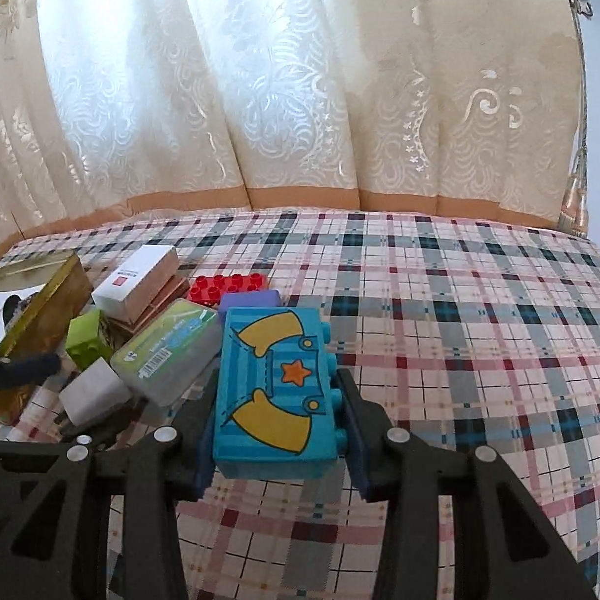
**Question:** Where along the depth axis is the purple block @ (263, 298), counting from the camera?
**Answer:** Its depth is about 19.6 cm.

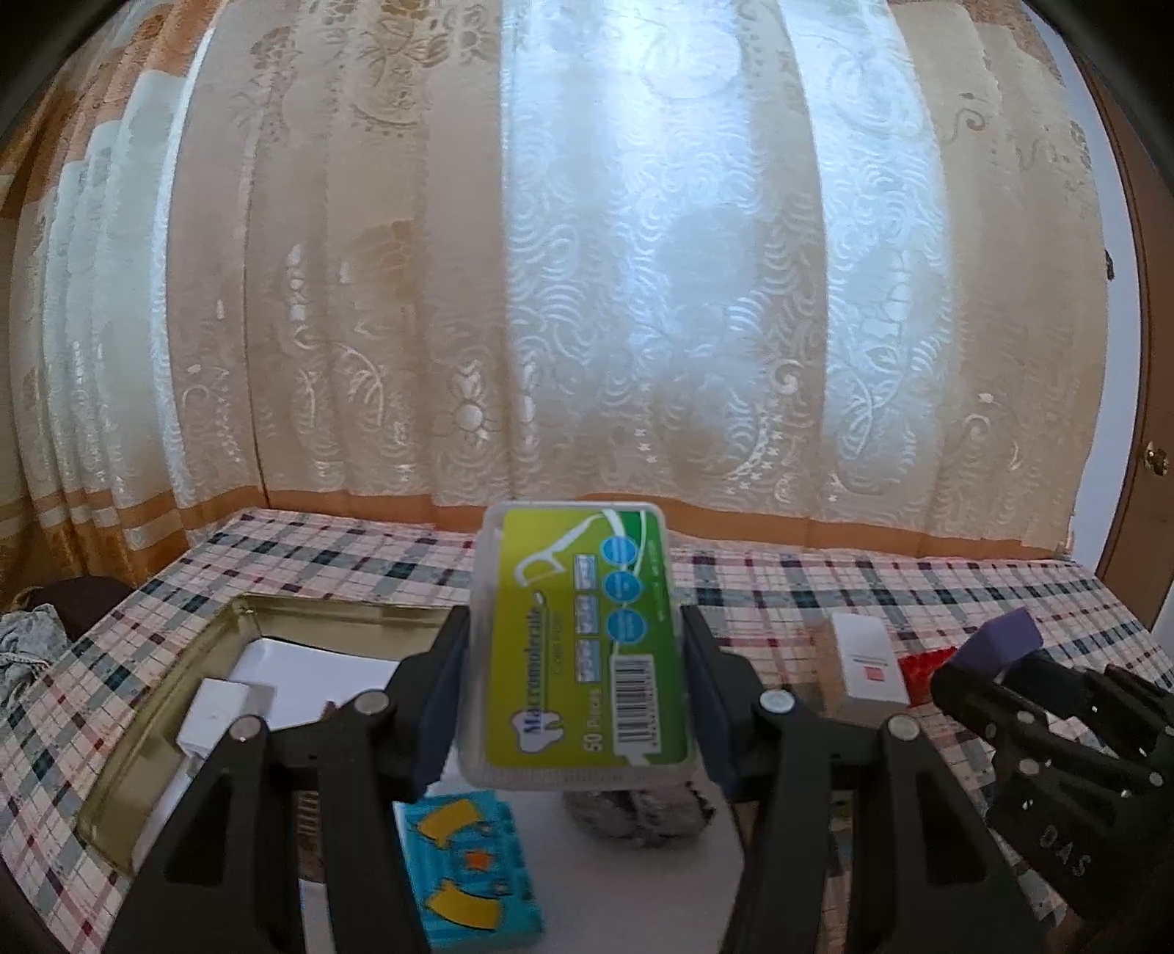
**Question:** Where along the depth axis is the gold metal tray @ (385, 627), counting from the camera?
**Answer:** Its depth is about 23.7 cm.

